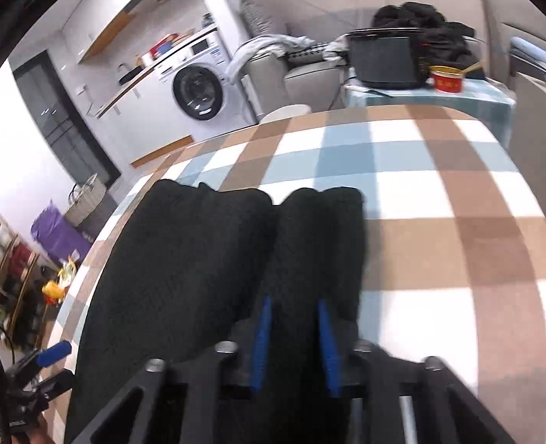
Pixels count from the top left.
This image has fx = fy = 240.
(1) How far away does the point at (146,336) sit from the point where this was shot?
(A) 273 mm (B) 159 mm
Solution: B
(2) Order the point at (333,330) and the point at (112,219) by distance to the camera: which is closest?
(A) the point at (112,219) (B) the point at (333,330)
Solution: B
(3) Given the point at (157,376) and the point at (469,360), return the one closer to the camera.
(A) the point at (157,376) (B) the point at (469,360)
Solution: A
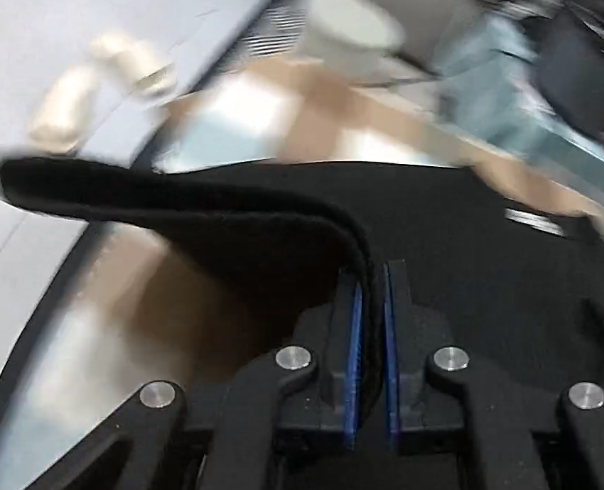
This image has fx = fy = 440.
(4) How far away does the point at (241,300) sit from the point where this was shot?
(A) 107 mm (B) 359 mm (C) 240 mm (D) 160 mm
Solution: C
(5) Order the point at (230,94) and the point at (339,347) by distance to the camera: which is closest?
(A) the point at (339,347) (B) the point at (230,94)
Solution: A
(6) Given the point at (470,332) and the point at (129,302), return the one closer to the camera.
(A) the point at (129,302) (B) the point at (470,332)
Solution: A
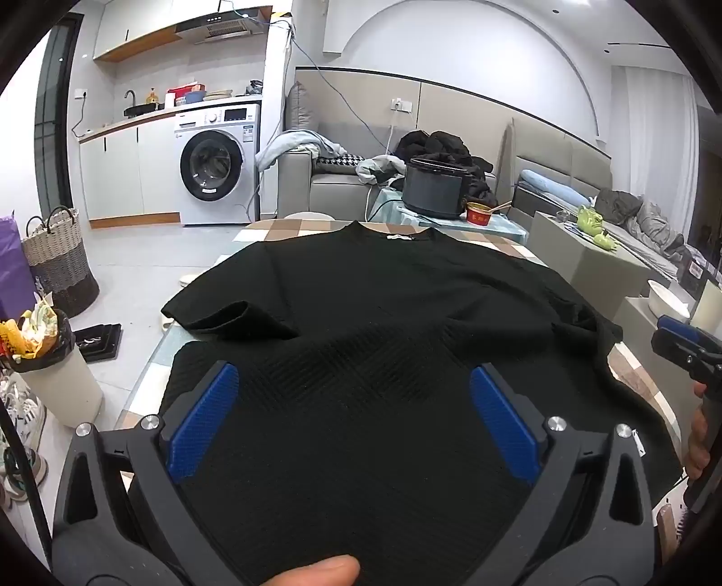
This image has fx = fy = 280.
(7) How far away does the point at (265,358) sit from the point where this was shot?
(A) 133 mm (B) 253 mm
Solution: B
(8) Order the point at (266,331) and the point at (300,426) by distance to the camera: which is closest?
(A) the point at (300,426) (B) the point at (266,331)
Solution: A
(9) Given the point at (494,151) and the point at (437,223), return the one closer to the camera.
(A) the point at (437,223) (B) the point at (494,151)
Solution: A
